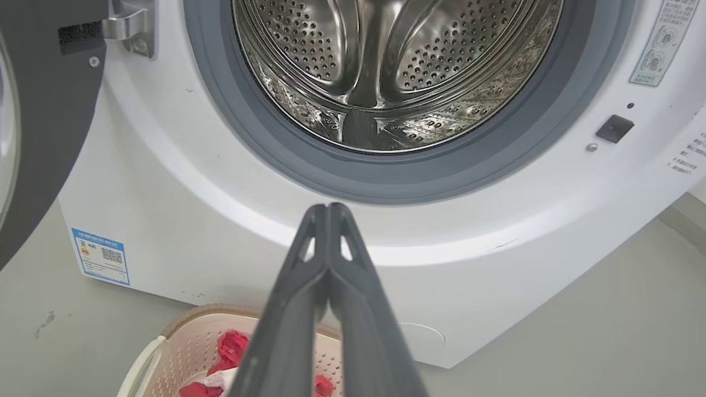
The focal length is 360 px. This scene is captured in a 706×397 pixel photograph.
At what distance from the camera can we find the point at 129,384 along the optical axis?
0.324 meters

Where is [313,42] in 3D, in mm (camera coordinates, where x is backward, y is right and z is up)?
(-677, -76, 297)

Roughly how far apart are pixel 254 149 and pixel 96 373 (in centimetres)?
38.7

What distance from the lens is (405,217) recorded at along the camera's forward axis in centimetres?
41.3

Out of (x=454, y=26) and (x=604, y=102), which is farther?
(x=454, y=26)

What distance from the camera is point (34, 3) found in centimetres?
19.3

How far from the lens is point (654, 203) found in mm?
351

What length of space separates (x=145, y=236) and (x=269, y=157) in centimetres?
20.9

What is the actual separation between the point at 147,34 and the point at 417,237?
1.115 feet

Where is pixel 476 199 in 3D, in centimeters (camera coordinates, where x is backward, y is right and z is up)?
(-39.0, 13.1, -0.1)

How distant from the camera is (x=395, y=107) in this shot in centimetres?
74.7

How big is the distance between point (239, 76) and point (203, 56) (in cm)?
4.5

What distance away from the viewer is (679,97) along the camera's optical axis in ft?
0.960

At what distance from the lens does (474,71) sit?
0.689 meters

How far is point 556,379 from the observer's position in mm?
709

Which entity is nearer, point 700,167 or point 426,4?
point 700,167

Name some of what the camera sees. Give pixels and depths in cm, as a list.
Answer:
- steel drum (395, 34): 65.2 cm

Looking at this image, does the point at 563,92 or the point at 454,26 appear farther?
the point at 454,26
